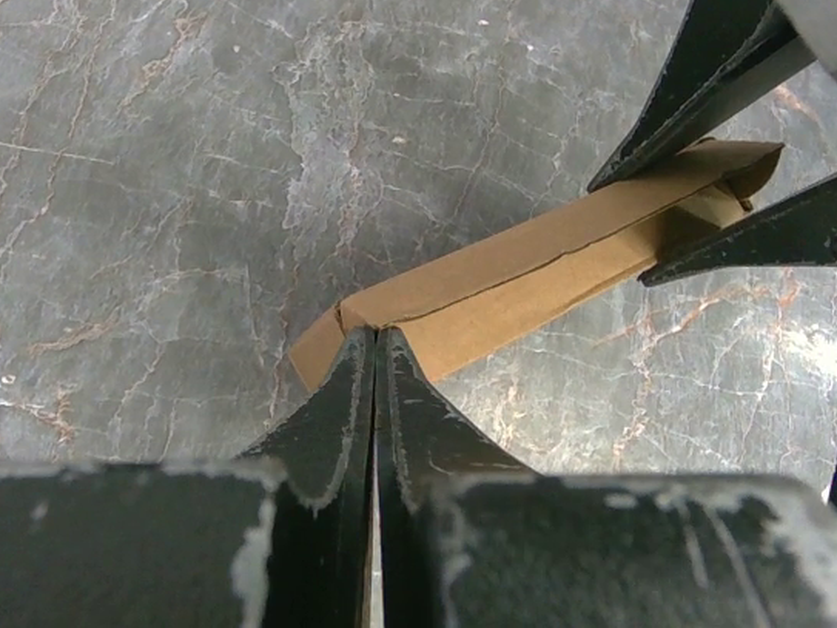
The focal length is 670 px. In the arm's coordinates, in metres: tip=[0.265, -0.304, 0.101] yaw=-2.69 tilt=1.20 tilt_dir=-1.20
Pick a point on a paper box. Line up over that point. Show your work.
Paper box: at (495, 289)
Where the gripper would land: (326, 391)
Gap right in the picture ≈ 0.032 m
Gap up in the picture ≈ 0.016 m
Picture right, in the arm's axes = (cos(yaw), sin(yaw)) = (cos(-2.69), sin(-2.69)) = (-0.900, -0.436)
Picture up, in the arm's axes = (-sin(yaw), cos(yaw)) = (0.436, -0.900)
Move = gap right × picture right + gap up × picture up = 0.032 × (-0.900, -0.436) + 0.016 × (0.436, -0.900) = (-0.022, -0.028) m
New position = tip + move = (0.265, -0.304) + (-0.022, -0.028) = (0.243, -0.332) m
Length of the move = √((-0.022)² + (-0.028)²) = 0.036 m
Lined up before moving (within 0.02 m)? 0.036 ≥ 0.02, so no
